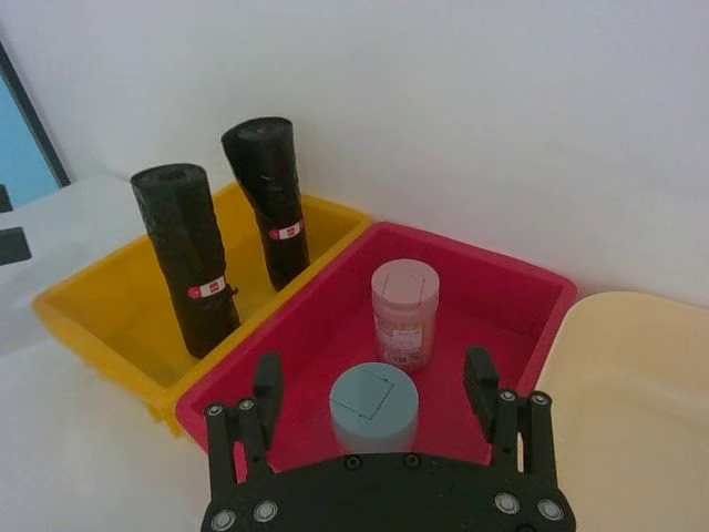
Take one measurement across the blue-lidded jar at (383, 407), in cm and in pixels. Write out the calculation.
Physical size: about 4.7 cm
Edge pixels: (330, 407), (418, 407)
Size in the image = 418 - 330 = 88 px
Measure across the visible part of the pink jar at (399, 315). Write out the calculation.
Physical size: about 4.5 cm
Edge pixels: (373, 315), (435, 315)
Size in the image = 435 - 373 = 62 px
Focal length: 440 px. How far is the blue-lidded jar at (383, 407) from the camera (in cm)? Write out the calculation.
Depth = focal length * physical size / size in the image = 440 * 4.7 / 88 = 23.5 cm
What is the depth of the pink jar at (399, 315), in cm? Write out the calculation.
Depth = focal length * physical size / size in the image = 440 * 4.5 / 62 = 31.9 cm
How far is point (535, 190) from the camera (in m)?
0.32
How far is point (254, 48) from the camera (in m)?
0.39
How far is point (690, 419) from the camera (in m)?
0.31
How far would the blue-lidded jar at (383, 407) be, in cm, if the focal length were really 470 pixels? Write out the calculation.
Depth = focal length * physical size / size in the image = 470 * 4.7 / 88 = 25.1 cm
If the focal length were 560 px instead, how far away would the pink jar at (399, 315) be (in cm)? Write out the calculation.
Depth = focal length * physical size / size in the image = 560 * 4.5 / 62 = 40.6 cm
